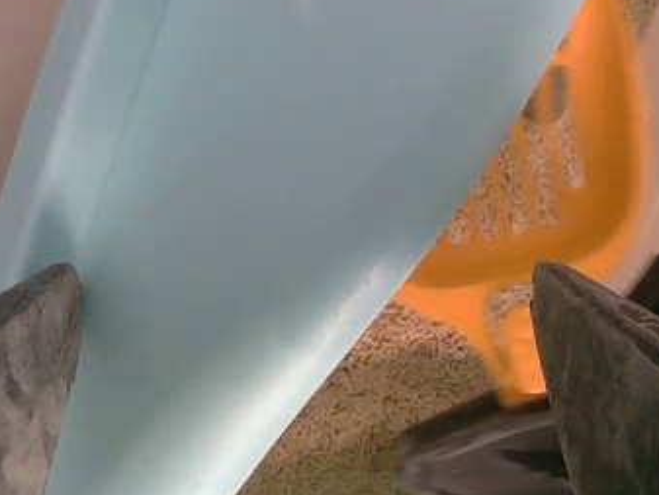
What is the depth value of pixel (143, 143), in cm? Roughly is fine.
14 cm.

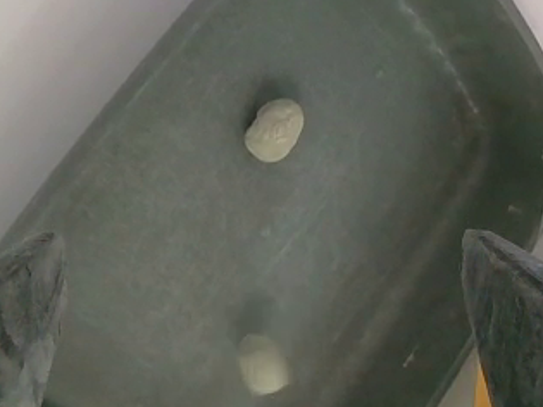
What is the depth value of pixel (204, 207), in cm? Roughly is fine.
37 cm.

